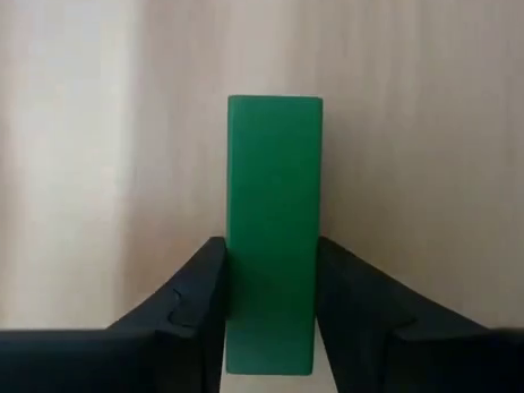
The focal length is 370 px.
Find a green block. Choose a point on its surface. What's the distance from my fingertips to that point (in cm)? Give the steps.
Where the fingertips would meet: at (264, 256), depth ≈ 11.0 cm
Green block: at (274, 122), depth ≈ 9.0 cm
Ahead = object depth - fingertip depth = 9.0 - 11.0 = -2.0 cm
Right of the fingertips ≈ 0.1 cm
Down from the fingertips ≈ -3.6 cm
Straight-line distance = √(ahead² + right² + down²) = √((-2.0)² + 0.1² + (-3.6)²) = 4.1 cm
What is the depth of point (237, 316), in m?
0.096
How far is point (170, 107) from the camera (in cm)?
11.2
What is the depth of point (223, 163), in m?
0.113
